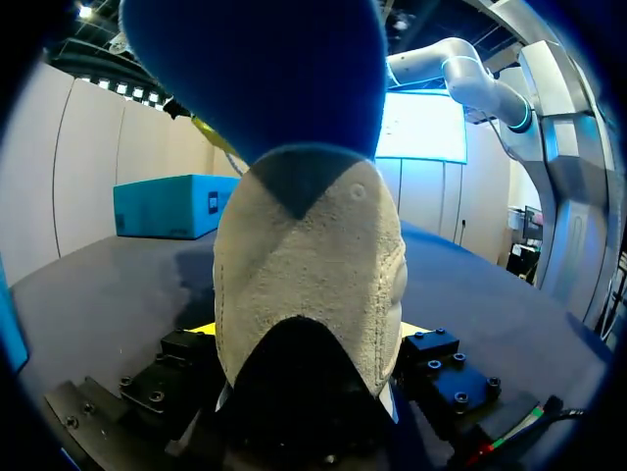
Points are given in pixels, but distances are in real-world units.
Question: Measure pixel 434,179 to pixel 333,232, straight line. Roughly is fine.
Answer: approx. 94 in

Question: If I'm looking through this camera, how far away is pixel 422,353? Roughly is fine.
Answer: approx. 3 in

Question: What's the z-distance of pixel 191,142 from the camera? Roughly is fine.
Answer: approx. 86 in

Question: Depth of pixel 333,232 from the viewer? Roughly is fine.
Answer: approx. 3 in

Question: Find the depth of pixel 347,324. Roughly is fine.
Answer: approx. 3 in

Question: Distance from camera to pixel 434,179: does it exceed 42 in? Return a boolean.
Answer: true

